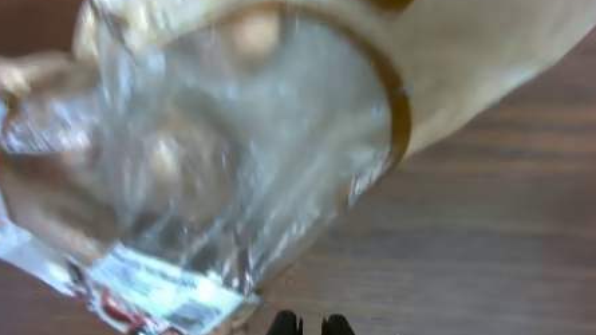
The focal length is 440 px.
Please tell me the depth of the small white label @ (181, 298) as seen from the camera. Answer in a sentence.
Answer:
The camera is 15.7 cm from the small white label @ (181, 298).
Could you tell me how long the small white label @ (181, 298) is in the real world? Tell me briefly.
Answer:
About 4.8 cm.
